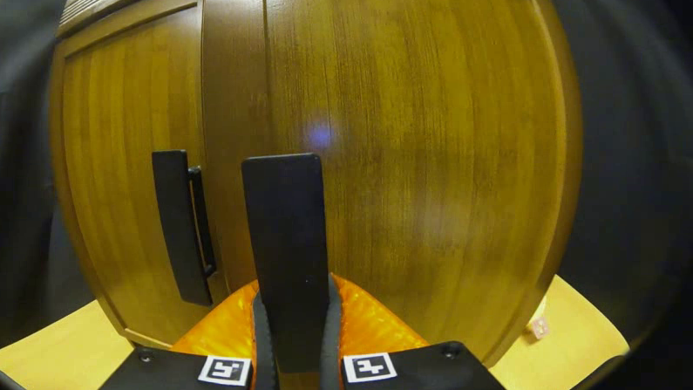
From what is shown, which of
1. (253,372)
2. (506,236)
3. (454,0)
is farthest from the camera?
(506,236)

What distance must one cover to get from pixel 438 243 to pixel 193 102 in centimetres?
17.5

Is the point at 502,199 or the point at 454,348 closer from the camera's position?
the point at 454,348

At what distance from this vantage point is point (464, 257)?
16.8 cm

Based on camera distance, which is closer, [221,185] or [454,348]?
[454,348]

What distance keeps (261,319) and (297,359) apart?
3.3 centimetres

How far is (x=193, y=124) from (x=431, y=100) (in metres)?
0.14

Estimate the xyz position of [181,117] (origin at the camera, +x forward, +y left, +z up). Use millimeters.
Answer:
(138, 96, 51)

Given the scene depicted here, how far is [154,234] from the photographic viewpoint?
0.544 feet

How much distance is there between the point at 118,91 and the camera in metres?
0.13

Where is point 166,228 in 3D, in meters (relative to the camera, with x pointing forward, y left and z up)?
(0.127, 0.095, -0.023)

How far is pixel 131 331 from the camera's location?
215mm

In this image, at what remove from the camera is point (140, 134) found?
14.2cm

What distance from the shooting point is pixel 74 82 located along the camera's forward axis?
0.13 m

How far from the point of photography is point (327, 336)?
0.09 metres

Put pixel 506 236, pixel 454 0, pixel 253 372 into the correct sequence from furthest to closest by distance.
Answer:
pixel 506 236 > pixel 454 0 > pixel 253 372

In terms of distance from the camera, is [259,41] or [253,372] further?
[259,41]

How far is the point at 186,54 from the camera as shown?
126 millimetres

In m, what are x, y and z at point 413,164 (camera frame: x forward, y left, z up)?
(0.147, -0.037, 0.018)

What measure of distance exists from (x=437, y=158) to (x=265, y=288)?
0.367 feet

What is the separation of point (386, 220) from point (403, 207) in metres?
0.01

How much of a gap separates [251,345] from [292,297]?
0.03m

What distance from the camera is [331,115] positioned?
0.453 ft
